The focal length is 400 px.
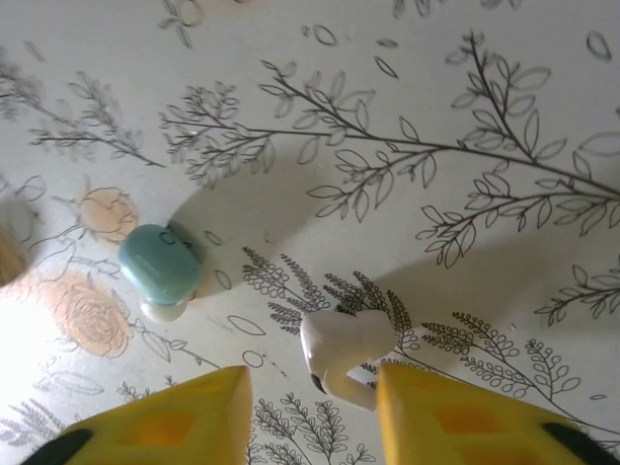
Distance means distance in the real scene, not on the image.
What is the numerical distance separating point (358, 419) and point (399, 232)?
0.193 ft

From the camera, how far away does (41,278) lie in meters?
0.125

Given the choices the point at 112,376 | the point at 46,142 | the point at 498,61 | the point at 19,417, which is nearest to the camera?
the point at 498,61

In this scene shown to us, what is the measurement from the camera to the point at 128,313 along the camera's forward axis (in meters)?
0.121

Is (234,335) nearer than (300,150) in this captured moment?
No

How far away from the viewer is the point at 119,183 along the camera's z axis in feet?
0.345

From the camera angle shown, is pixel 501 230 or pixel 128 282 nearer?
pixel 501 230

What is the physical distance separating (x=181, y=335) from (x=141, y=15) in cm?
8.6

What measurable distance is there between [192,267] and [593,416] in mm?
106

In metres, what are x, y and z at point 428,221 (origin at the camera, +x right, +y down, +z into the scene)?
(0.026, -0.002, 0.089)

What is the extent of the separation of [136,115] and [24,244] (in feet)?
0.201

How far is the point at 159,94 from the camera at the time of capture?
9.4 cm

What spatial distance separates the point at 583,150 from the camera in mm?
76

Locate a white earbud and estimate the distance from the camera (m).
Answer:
(342, 346), 0.093 m

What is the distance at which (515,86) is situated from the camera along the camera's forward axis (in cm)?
7.5

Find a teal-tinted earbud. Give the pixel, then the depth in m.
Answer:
(160, 264), 0.096 m

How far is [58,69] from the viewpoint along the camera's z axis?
9.8 cm

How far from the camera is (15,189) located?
115 millimetres

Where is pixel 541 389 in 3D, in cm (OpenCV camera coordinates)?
(5.7, 3.9, 9.6)
